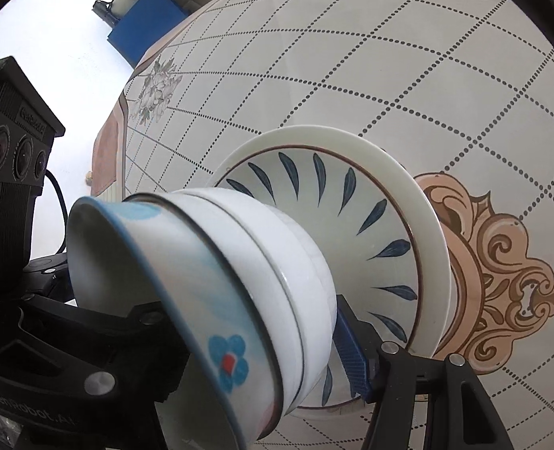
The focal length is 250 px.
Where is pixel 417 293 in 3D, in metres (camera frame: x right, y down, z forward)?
(0.067, 0.032, 0.100)

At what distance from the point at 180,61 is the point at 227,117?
0.576 feet

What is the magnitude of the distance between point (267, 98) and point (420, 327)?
212mm

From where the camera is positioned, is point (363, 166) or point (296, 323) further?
point (363, 166)

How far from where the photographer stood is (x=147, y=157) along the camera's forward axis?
35.1 centimetres

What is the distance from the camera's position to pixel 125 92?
1.322 ft

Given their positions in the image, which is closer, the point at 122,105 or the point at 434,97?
the point at 434,97

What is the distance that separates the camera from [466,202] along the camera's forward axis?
0.392ft

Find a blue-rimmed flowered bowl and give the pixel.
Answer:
(201, 283)

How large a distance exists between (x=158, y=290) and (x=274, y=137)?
0.422ft

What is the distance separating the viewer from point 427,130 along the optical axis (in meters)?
0.131

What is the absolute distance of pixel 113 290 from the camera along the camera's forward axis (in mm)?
99

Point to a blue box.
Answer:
(147, 28)

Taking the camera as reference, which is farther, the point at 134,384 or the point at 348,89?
the point at 348,89

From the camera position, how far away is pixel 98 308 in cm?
9.6

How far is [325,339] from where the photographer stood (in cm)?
8.5

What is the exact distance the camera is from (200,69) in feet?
0.865

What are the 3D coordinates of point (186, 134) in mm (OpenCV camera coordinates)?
(-113, -116, 282)

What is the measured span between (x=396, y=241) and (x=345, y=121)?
3.85 inches
